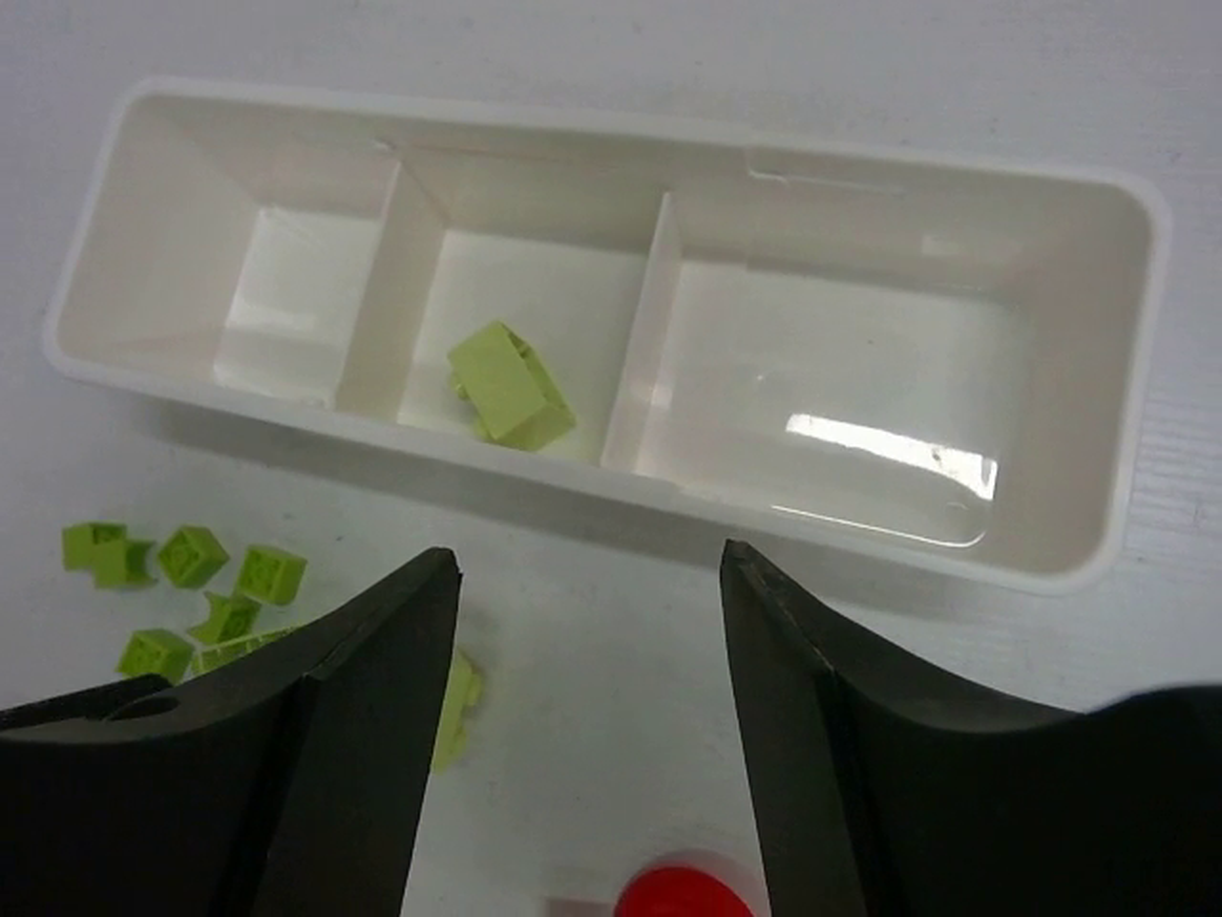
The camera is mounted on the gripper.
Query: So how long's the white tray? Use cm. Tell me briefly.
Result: Judging from the image, the white tray is about 29.1 cm long.
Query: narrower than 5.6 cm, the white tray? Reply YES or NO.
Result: NO
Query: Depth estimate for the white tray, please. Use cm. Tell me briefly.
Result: In this image, the depth of the white tray is roughly 18.7 cm.
